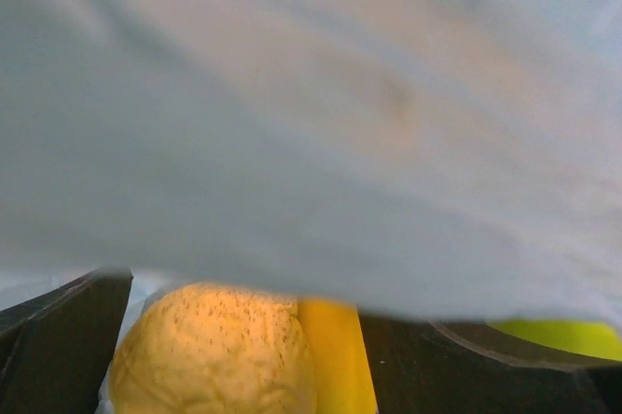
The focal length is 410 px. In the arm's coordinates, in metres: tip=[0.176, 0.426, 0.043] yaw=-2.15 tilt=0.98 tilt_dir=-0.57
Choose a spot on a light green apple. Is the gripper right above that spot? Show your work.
Light green apple: at (566, 336)
Spot straight below the gripper: (245, 271)
Gap right in the image ≈ 0.141 m
Gap up in the image ≈ -0.028 m
Image right, in the arm's axes = (cos(yaw), sin(yaw)) = (cos(-2.15), sin(-2.15)) = (-0.547, -0.837)
Image up, in the arm's axes = (-sin(yaw), cos(yaw)) = (0.837, -0.547)
Move = gap right × image right + gap up × image up = 0.141 × (-0.547, -0.837) + (-0.028) × (0.837, -0.547) = (-0.101, -0.103) m
Target = tip + move = (0.176, 0.426) + (-0.101, -0.103) = (0.075, 0.323) m
Length of the move = √((-0.101)² + (-0.103)²) = 0.144 m
Lined up (within 0.02 m)? 0.144 ≥ 0.02, so no
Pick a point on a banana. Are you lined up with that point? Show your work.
Banana: at (338, 373)
Spot straight below the gripper: (245, 271)
Gap right in the image ≈ 0.034 m
Gap up in the image ≈ -0.033 m
Image right, in the arm's axes = (cos(yaw), sin(yaw)) = (cos(-2.15), sin(-2.15)) = (-0.547, -0.837)
Image up, in the arm's axes = (-sin(yaw), cos(yaw)) = (0.837, -0.547)
Move = gap right × image right + gap up × image up = 0.034 × (-0.547, -0.837) + (-0.033) × (0.837, -0.547) = (-0.046, -0.010) m
Target = tip + move = (0.176, 0.426) + (-0.046, -0.010) = (0.130, 0.416) m
Length of the move = √((-0.046)² + (-0.010)²) = 0.047 m
Lined up (within 0.02 m)? 0.047 ≥ 0.02, so no
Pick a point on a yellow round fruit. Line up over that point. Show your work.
Yellow round fruit: at (212, 368)
Spot straight below the gripper: (245, 271)
Gap right in the image ≈ -0.005 m
Gap up in the image ≈ -0.025 m
Image right, in the arm's axes = (cos(yaw), sin(yaw)) = (cos(-2.15), sin(-2.15)) = (-0.547, -0.837)
Image up, in the arm's axes = (-sin(yaw), cos(yaw)) = (0.837, -0.547)
Move = gap right × image right + gap up × image up = -0.005 × (-0.547, -0.837) + (-0.025) × (0.837, -0.547) = (-0.018, 0.018) m
Target = tip + move = (0.176, 0.426) + (-0.018, 0.018) = (0.158, 0.444) m
Length of the move = √((-0.018)² + 0.018²) = 0.025 m
Lined up before the move (within 0.02 m)? 0.025 ≥ 0.02, so no
